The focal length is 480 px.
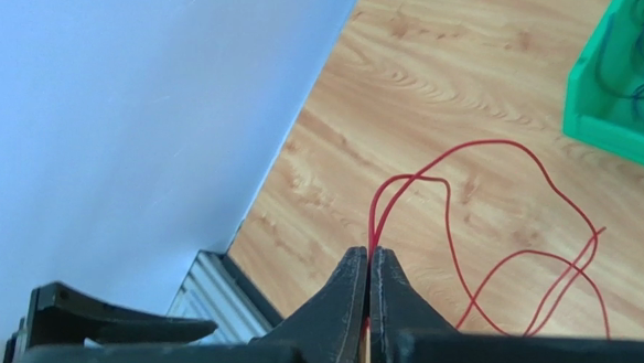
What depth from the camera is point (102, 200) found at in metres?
0.708

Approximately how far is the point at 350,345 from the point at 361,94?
24.38 inches

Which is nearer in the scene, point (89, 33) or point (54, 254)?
point (89, 33)

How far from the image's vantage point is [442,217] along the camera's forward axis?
21.34 inches

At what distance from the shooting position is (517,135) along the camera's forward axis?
1.649ft

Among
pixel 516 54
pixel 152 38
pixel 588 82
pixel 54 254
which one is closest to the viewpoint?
pixel 588 82

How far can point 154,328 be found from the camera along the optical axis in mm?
363

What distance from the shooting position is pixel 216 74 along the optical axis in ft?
2.330

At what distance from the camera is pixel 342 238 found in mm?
638

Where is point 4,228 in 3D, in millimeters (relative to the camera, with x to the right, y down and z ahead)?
(-408, 63, 653)

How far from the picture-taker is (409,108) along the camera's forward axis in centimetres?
61.0

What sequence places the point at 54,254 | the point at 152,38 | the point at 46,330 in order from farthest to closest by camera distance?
the point at 54,254 → the point at 152,38 → the point at 46,330

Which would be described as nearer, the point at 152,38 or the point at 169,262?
the point at 152,38

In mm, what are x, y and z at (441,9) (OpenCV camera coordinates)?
(157, -223, 611)

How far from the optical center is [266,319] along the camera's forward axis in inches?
27.58

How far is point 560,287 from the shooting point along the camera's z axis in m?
0.436

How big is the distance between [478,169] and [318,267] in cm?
26.0

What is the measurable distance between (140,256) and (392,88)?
47.8 cm

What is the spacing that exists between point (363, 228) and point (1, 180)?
1.482 ft

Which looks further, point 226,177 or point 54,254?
point 226,177

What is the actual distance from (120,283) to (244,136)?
1.014 feet

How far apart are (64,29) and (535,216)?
1.868 ft

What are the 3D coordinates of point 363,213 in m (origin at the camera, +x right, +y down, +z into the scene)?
(0.056, 0.042, 0.622)
